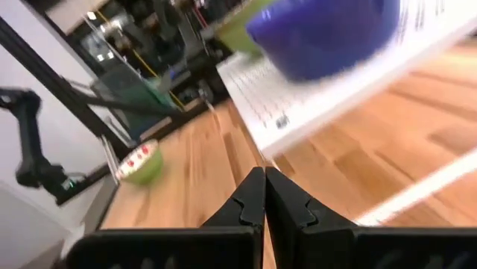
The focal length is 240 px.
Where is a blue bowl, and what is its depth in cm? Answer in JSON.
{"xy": [317, 36], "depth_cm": 15.3}
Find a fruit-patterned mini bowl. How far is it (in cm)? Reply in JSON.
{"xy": [139, 168], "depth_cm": 51.2}
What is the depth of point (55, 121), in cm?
218.0
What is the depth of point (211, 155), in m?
0.500
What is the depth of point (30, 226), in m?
2.255
